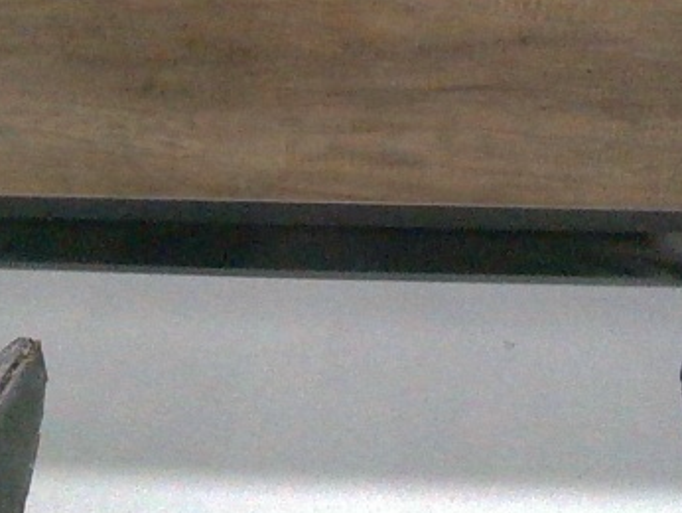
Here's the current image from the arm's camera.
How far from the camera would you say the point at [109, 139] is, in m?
about 0.815 m
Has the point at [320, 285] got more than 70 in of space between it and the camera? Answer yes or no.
no
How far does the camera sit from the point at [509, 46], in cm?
about 75.7 cm
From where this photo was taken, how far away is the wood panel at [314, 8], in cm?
about 73.1 cm
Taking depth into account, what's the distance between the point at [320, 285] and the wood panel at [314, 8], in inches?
about 13.7 in
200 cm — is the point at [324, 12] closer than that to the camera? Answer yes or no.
yes
